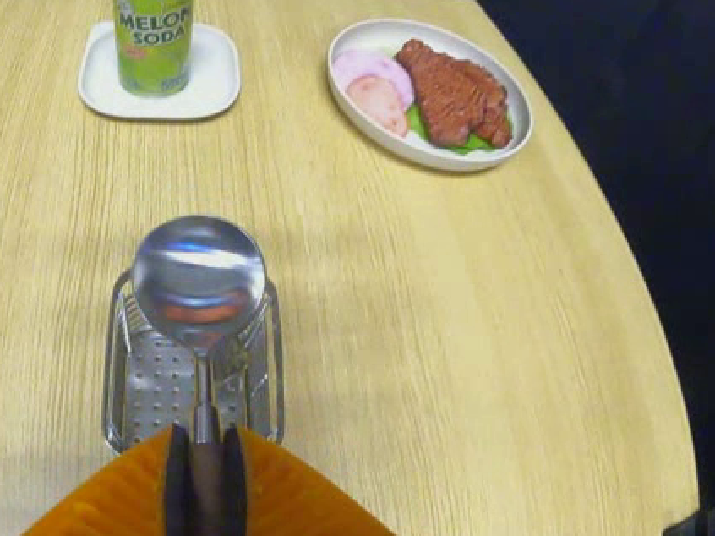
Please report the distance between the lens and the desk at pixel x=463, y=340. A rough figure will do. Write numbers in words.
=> thirty-eight centimetres
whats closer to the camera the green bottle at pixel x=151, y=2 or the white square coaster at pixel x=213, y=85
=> the green bottle
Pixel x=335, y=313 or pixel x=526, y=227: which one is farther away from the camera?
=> pixel x=526, y=227
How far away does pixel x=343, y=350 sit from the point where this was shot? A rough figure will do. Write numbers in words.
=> thirty-five centimetres
